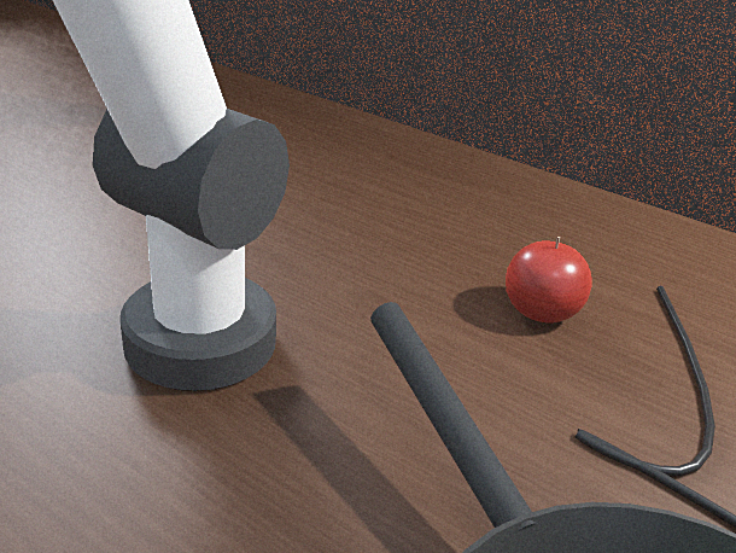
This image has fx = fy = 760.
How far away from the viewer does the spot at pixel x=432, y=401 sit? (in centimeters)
45.9 cm

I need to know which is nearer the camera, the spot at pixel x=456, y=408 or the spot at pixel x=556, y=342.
the spot at pixel x=456, y=408

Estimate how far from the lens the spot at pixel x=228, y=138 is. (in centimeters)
44.8 cm

